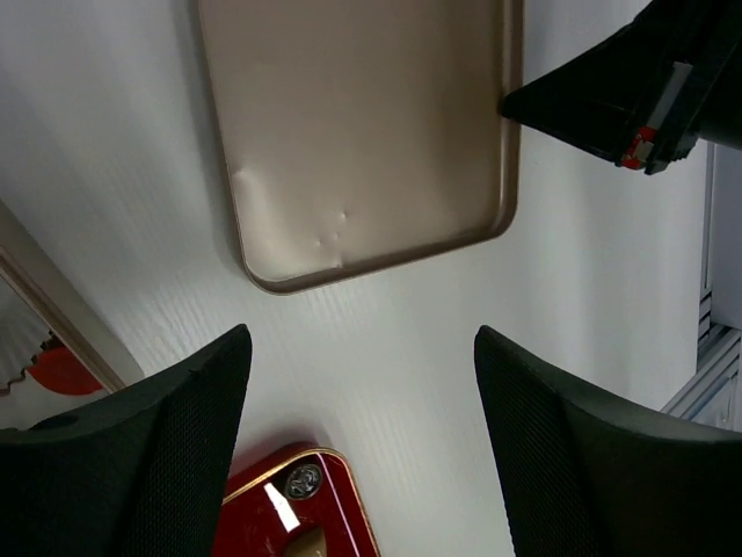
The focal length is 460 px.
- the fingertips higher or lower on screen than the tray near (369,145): lower
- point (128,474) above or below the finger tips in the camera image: below
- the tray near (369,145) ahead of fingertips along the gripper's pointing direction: 13cm
